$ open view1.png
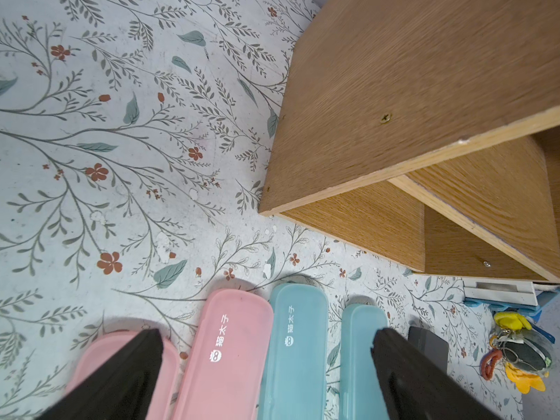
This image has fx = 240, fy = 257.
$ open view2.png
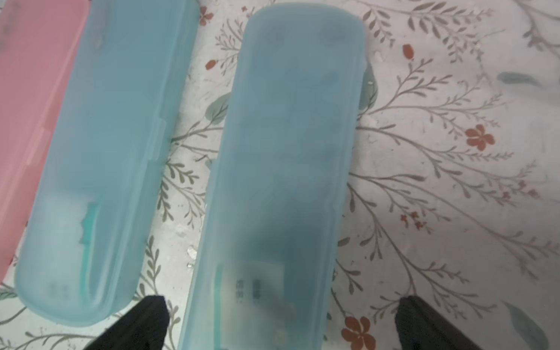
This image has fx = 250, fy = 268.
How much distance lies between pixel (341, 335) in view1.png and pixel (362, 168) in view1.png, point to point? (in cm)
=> 24.4
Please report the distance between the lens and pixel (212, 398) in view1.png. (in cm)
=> 20.6
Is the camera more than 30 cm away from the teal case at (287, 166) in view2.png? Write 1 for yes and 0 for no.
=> 0
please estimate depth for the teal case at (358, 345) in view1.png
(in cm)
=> 30.8
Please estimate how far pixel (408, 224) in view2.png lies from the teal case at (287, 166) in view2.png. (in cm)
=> 7.7
